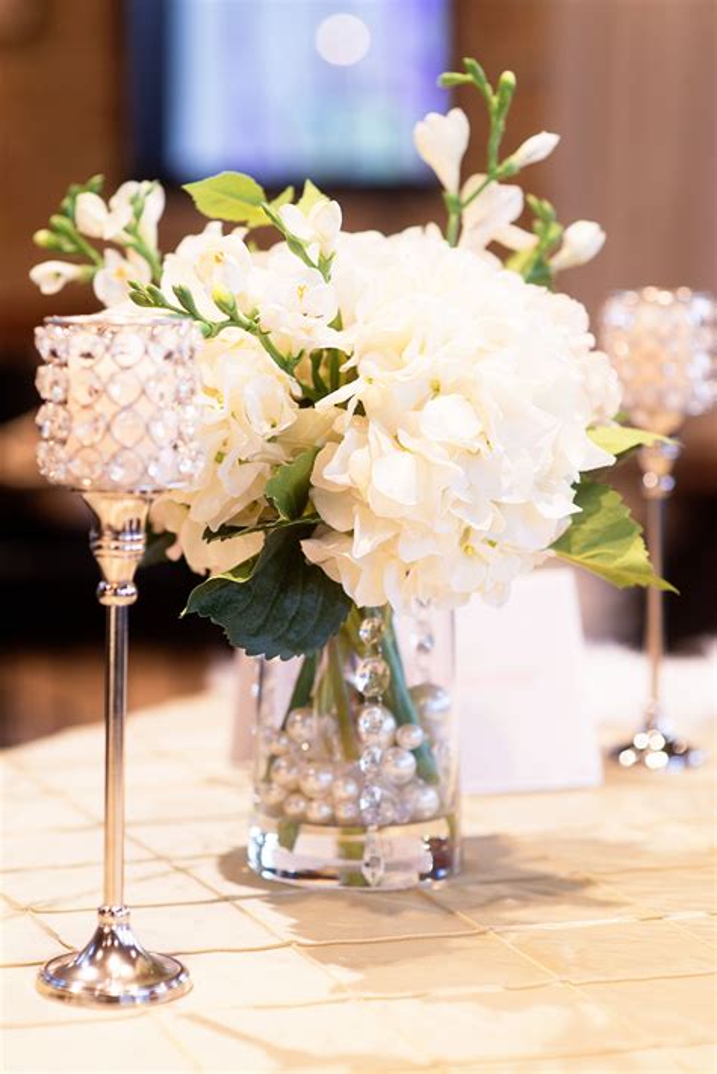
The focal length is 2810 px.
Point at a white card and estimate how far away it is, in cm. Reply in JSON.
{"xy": [525, 690], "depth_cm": 178.4}
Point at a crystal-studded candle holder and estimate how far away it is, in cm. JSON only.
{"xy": [115, 478], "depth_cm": 125.5}
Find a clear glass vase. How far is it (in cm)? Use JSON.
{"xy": [360, 757], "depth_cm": 149.6}
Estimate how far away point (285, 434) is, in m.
1.43
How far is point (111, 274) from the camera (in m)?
1.58
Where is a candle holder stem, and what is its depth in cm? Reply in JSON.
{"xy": [115, 937], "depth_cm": 132.8}
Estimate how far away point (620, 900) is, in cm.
149.7
